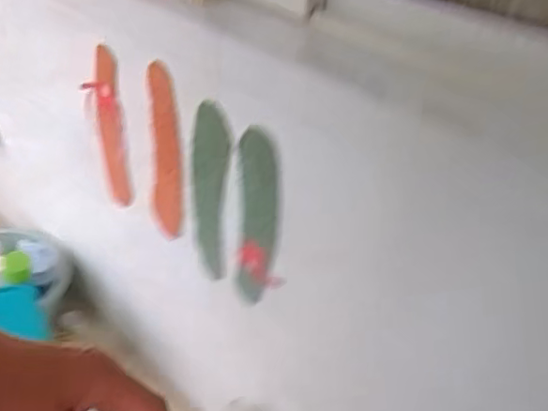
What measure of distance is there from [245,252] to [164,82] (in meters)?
0.31

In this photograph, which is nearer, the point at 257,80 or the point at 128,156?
the point at 257,80

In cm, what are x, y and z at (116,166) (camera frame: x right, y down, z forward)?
(-31.9, -7.9, 118.7)

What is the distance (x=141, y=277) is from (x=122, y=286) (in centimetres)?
9.7

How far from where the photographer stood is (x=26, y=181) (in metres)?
1.82

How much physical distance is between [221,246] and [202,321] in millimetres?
231

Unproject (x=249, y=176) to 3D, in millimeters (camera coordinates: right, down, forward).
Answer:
(-38, -44, 897)

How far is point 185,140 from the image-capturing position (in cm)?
98.2

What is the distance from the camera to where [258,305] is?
104.8cm

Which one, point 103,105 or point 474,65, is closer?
point 474,65

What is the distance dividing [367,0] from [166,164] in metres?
0.48

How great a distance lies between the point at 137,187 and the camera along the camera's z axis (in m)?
1.17

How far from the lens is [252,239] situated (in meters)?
0.96

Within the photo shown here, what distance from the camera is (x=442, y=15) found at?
696mm

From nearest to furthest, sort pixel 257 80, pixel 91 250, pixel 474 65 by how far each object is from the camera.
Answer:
pixel 474 65 < pixel 257 80 < pixel 91 250

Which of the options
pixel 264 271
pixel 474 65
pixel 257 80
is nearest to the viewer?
pixel 474 65

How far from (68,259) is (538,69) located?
3.868ft

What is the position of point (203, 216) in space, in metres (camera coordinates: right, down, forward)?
(-0.127, 0.019, 1.052)

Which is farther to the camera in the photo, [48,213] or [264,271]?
[48,213]

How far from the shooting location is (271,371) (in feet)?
3.62

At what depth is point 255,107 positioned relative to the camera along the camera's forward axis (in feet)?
2.75

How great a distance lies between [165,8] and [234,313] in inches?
21.65

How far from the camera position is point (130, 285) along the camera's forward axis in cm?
138.2
